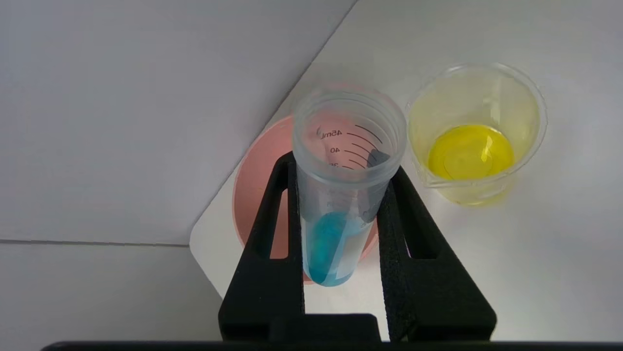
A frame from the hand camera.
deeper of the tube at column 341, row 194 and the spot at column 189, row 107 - the spot at column 189, row 107
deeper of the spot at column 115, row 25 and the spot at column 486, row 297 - the spot at column 486, row 297
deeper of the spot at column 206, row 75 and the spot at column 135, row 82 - the spot at column 206, row 75
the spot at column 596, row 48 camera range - 26.6 centimetres
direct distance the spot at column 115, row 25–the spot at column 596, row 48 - 38.9 centimetres
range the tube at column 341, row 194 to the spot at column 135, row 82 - 23.6 centimetres
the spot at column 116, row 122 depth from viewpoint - 26.7 centimetres
